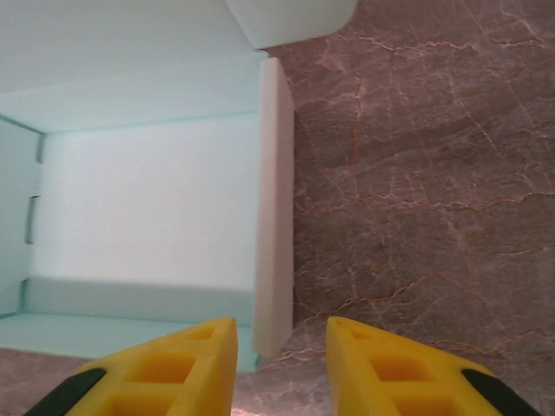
The depth of the paper box at <148, 199> is 16.8 cm.
distance from the paper box at <148, 199> to the spot at <68, 108> is roughly 5.7 cm
Seen from the camera, the spot at <284, 178> lies at a depth of 12.7 cm.
The additional distance from the camera to the spot at <311, 355>, beyond the spot at <362, 330>, is 5.8 cm.
The camera depth at the spot at <140, 32> is 10.5 cm.
The distance from the camera to the spot at <68, 108> is 16.0 cm.
